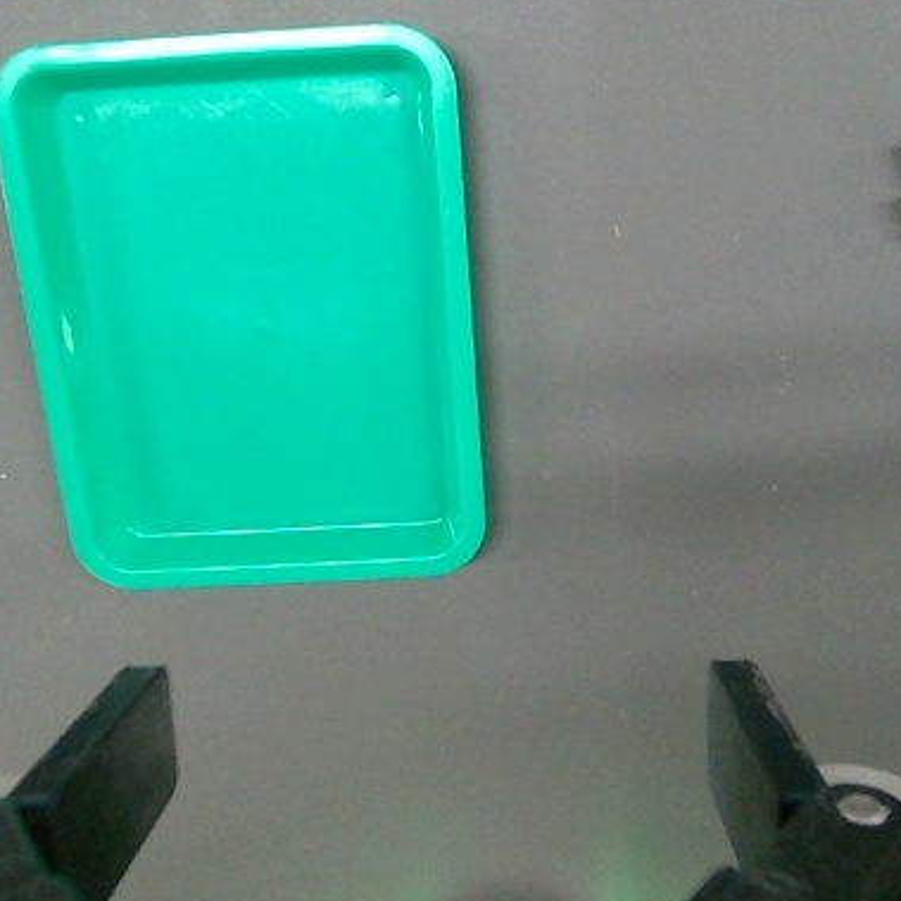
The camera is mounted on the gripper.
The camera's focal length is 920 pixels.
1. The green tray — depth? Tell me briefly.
The range from the camera to the green tray is 553 millimeters.
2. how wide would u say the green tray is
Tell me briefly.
To fit around the green tray, the fingers should spread 261 millimeters.
